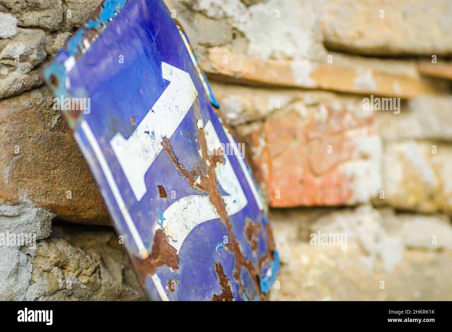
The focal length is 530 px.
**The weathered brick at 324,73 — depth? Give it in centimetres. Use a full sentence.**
The scene depth at the weathered brick at 324,73 is 41.1 cm.

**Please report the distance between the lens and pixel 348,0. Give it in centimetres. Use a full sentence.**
From the viewpoint of this photo, pixel 348,0 is 41.4 cm away.

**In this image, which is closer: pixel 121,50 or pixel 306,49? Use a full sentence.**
Of pixel 121,50 and pixel 306,49, nearest the camera position is pixel 121,50.

